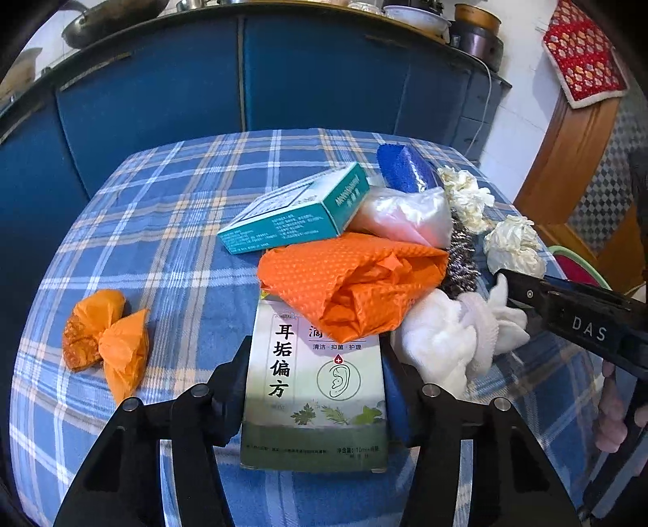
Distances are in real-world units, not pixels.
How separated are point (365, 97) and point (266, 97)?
0.899ft

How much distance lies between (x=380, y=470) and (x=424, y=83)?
0.896 meters

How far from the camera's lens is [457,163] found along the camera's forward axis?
0.304 meters

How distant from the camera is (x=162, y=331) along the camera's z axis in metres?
0.126

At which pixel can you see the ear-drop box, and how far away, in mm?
(316, 389), 90 mm

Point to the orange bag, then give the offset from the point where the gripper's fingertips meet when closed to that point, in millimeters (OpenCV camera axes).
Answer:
[348,288], offset (11, -31, -39)

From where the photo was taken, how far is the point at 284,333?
0.105m

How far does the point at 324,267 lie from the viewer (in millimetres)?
93

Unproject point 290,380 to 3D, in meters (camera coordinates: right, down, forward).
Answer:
(-0.011, 0.041, 0.092)

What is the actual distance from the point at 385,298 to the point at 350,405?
0.044m

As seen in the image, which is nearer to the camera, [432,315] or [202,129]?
[432,315]

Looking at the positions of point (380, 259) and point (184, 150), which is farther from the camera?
point (184, 150)

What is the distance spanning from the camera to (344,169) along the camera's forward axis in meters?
0.129

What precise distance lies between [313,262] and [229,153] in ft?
0.814

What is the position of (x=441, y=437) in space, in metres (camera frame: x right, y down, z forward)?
(0.035, 0.046, 0.054)

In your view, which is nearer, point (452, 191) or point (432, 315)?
point (432, 315)

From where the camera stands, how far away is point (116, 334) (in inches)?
4.11

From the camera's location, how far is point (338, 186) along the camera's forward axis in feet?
0.385

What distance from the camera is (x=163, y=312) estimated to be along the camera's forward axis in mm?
134
